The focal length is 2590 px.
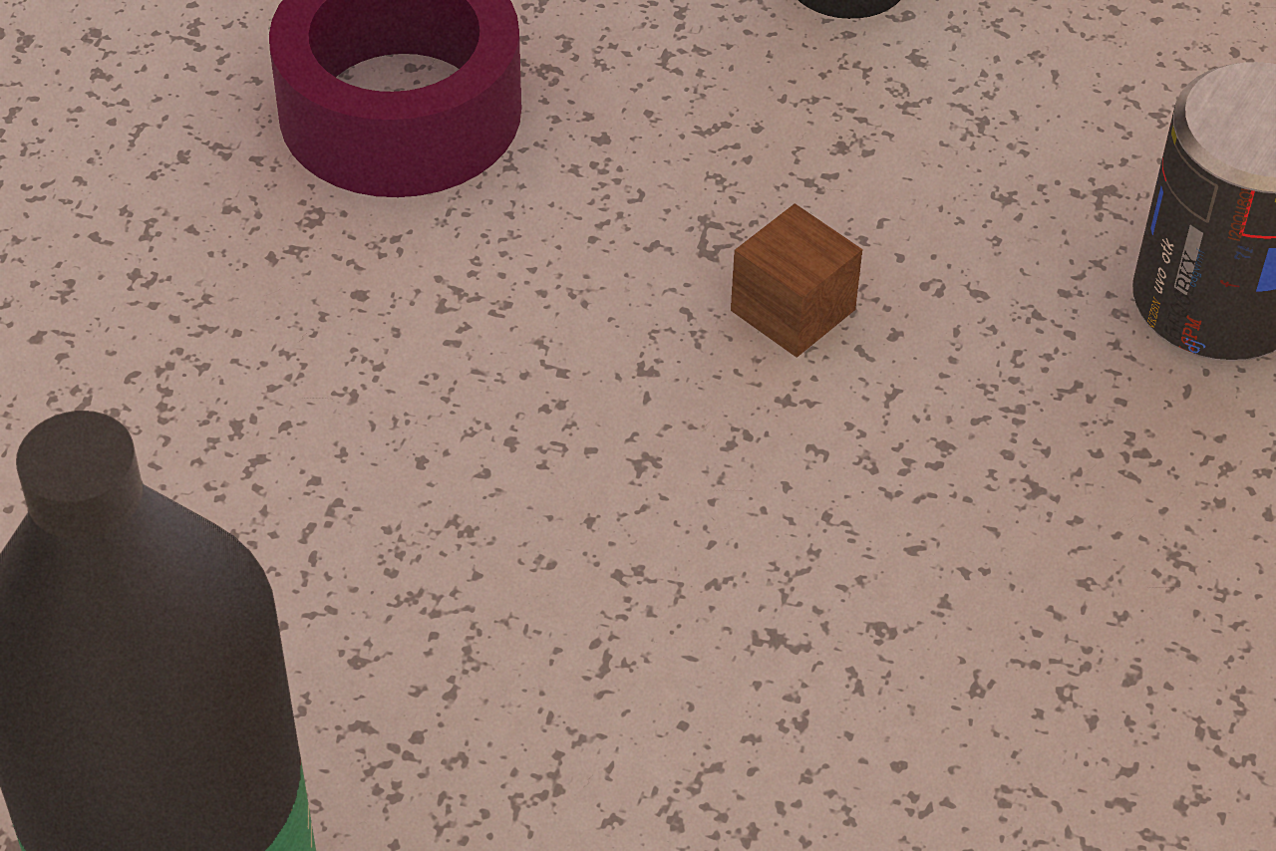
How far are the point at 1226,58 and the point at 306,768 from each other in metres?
0.56

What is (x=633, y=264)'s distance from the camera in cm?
113.0

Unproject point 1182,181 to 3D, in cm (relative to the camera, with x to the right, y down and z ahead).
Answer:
(21.9, -9.8, 104.0)

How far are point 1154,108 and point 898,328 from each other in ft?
0.61

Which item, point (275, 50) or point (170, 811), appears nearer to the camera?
point (170, 811)

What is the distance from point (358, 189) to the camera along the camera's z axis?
115.3cm

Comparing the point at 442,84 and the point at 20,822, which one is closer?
the point at 20,822

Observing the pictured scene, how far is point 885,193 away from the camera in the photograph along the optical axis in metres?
1.16

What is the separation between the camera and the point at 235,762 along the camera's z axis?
0.72 metres

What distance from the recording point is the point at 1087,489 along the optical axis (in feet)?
3.46

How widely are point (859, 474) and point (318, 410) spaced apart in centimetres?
22.6

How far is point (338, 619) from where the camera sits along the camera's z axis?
1.01 metres

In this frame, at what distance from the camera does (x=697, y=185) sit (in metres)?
1.16

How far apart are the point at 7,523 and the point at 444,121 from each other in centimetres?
25.6

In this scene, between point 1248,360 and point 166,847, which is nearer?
point 166,847

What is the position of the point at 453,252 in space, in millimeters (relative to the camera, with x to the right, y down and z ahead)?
(-81, -76, 1133)

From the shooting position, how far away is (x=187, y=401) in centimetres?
107.8
